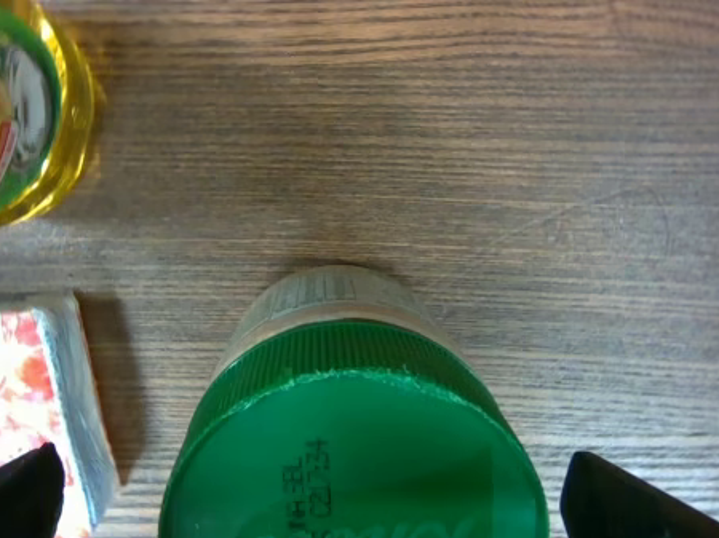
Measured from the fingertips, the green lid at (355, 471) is 1.4 centimetres away.
